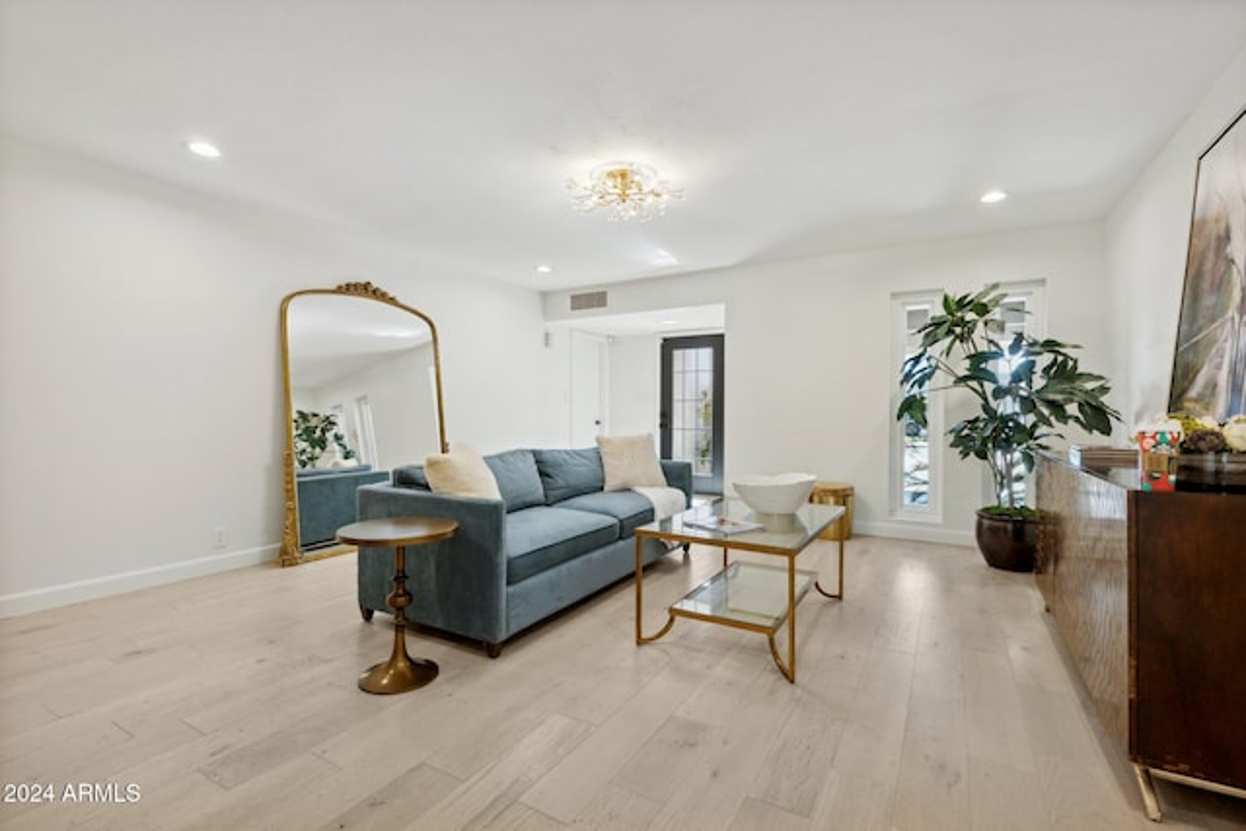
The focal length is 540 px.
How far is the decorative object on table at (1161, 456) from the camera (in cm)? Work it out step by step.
Endpoints: (1165, 414), (1154, 489)
Physical span ≈ 21.0 cm
Span in pixels = √((1165 − 1154)² + (489 − 414)²) = 76 px
Depth = focal length × physical span ÷ span in pixels = 540 × 21.0 ÷ 76 = 149.2 cm
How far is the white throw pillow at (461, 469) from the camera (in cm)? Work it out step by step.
Endpoints: (423, 470), (494, 475)
Physical span ≈ 35.5 cm
Span in pixels = √((494 − 423)² + (475 − 470)²) = 71 px
Depth = focal length × physical span ÷ span in pixels = 540 × 35.5 ÷ 71 = 270.0 cm
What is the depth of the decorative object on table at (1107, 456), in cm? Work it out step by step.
Endpoints: (1068, 456), (1139, 456)
Physical span ≈ 29.6 cm
Span in pixels = 1139 − 1068 = 71 px
Depth = focal length × physical span ÷ span in pixels = 540 × 29.6 ÷ 71 = 225.1 cm
